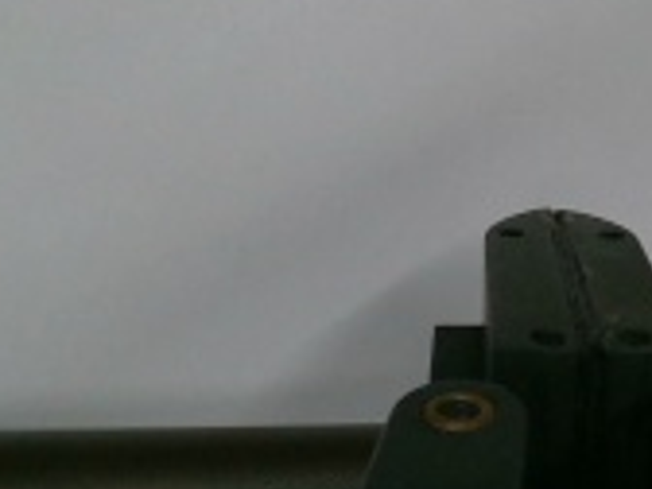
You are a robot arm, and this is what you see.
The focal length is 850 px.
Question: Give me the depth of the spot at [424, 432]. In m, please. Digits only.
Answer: 0.069

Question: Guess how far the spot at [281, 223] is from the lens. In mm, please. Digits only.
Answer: 133

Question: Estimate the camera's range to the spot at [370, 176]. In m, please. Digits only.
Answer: 0.134

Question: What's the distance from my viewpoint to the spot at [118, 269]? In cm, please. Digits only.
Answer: 13.4

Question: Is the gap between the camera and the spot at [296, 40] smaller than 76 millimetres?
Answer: No

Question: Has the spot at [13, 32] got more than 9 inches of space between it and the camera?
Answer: No

